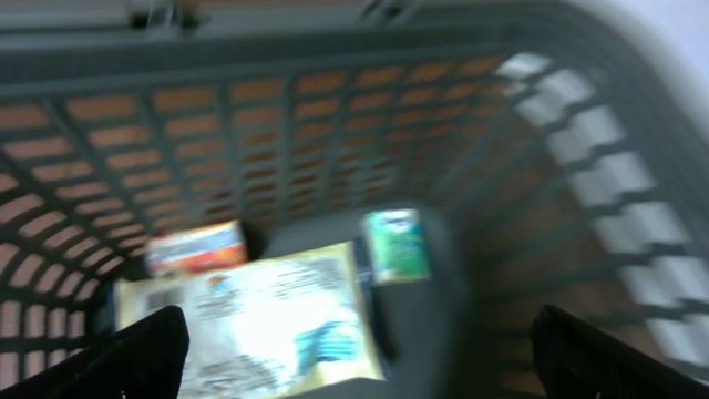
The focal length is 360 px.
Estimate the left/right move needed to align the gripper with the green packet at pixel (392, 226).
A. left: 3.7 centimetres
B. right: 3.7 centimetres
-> B
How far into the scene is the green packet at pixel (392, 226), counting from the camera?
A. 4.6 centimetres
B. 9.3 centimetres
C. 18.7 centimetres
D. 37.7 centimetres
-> D
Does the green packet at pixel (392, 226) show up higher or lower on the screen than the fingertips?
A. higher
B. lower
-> A
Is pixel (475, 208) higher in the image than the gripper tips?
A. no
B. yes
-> B
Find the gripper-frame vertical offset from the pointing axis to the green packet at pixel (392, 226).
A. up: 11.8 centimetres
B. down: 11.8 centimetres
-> B
